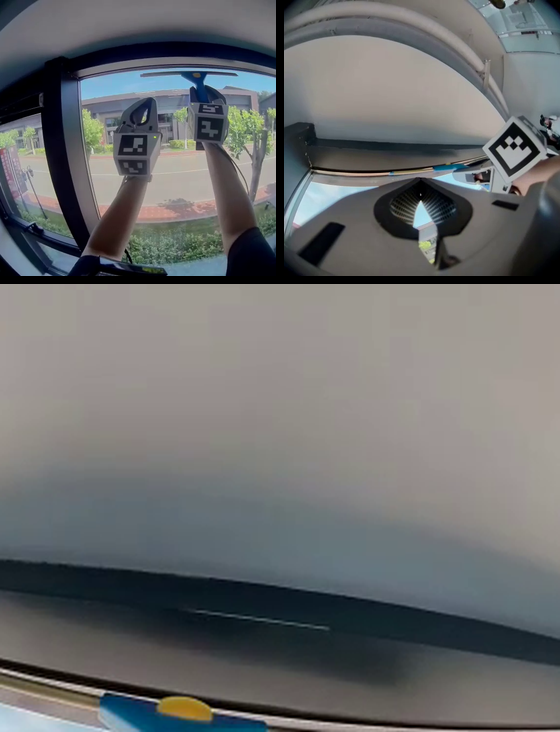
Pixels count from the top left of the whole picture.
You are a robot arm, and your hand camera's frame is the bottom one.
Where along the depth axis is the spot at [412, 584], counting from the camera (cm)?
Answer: approx. 22.3 cm
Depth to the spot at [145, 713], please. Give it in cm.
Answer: approx. 9.0 cm
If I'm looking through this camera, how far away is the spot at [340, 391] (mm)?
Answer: approx. 190 mm
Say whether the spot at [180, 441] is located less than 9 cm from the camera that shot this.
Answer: no
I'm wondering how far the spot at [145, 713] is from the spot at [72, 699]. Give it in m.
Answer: approx. 0.113 m
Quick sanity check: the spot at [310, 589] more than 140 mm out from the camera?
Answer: yes
